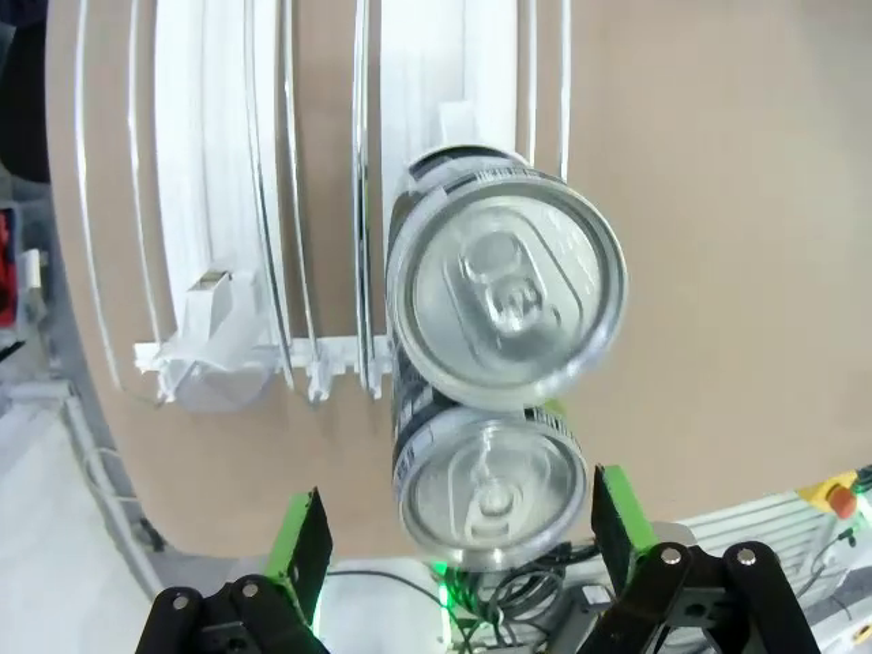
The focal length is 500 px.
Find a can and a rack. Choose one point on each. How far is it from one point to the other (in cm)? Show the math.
Can: pixel (507, 273), depth ~ 10.8 cm
Rack: pixel (240, 282), depth ~ 23.8 cm
Difference across the image ~ 11.6 cm
Depth difference = 23.8 - 10.8 = 13.0 cm
Total distance = sqrt(difference across the image**2 + depth difference**2) = sqrt(11.6**2 + 13.0**2) = 17.4 cm
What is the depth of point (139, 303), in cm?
24.7
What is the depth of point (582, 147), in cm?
23.7
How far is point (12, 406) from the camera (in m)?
1.197
